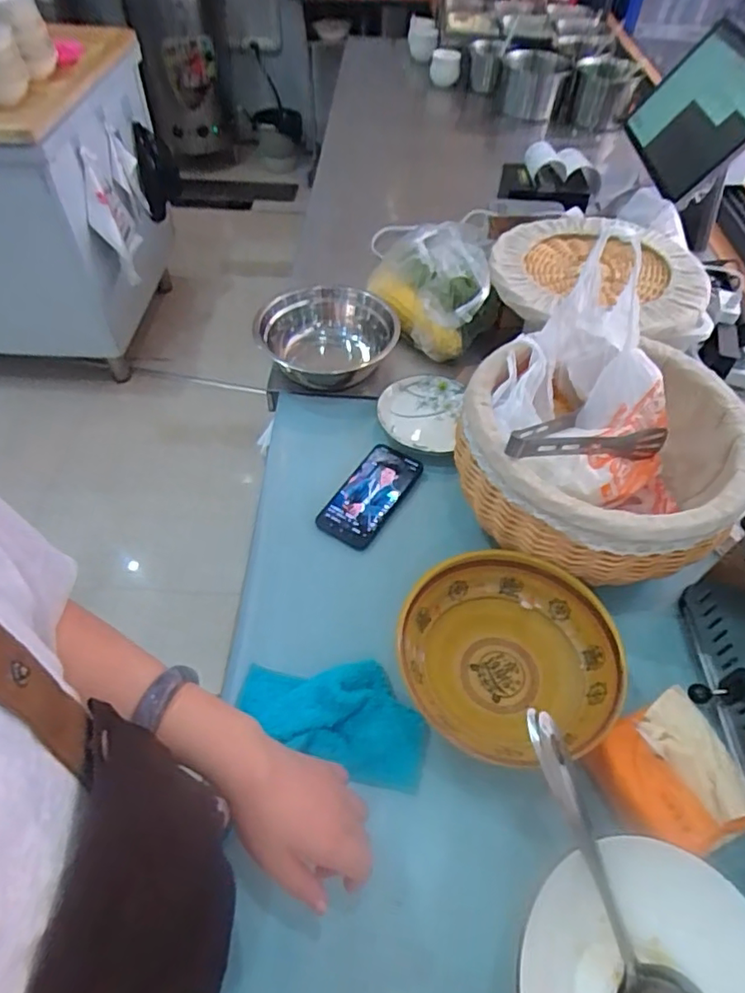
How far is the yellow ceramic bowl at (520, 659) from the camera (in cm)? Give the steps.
Edges: (397, 657), (625, 657)
Actual size parallel to the image plane ≈ 22.5 cm
Size in the image = 625 - 397 = 228 px
Focal length ≈ 580 px
Distance from the camera = focal length · actual size / size in the image = 580 · 22.5 / 228 = 57.2 cm
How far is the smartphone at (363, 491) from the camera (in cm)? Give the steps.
Edges: (402, 452), (335, 539)
Actual size parallel to the image plane ≈ 14.0 cm
Size in the image = √((402 - 335)² + (539 - 452)²) = 110 px
Distance from the camera = focal length · actual size / size in the image = 580 · 14.0 / 110 = 73.8 cm
